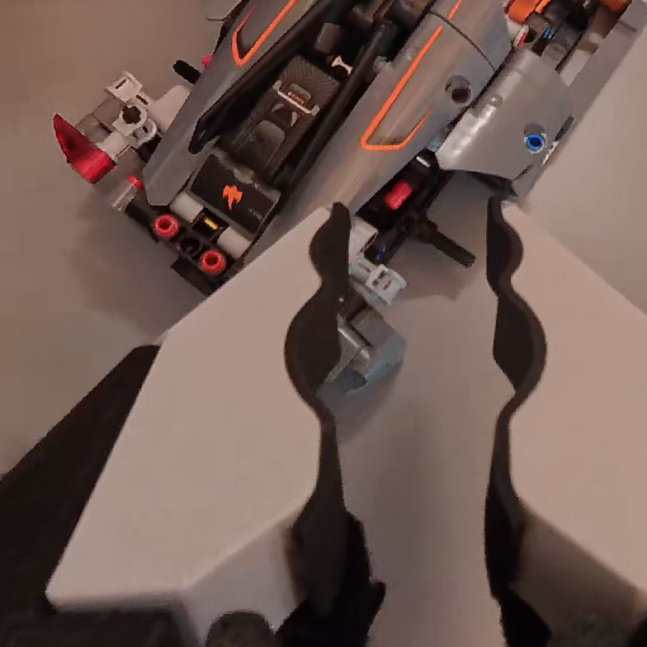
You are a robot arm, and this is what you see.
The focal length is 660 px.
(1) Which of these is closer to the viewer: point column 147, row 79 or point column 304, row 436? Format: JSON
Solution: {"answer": "point column 304, row 436"}
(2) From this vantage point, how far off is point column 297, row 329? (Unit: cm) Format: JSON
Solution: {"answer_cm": 9.9}
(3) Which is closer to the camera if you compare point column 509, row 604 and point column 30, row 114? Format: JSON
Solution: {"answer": "point column 509, row 604"}
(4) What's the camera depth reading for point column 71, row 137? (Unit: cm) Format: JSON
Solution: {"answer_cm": 18.8}
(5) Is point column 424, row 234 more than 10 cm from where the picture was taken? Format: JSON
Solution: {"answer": true}
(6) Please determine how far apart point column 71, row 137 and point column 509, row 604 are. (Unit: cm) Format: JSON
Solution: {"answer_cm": 18.2}
